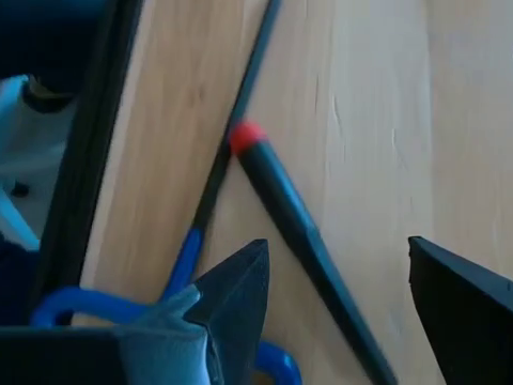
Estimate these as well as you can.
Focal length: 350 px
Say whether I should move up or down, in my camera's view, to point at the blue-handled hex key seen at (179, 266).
down
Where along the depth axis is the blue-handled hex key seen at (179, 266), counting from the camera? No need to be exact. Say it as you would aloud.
five inches
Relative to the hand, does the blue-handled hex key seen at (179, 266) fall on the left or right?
left
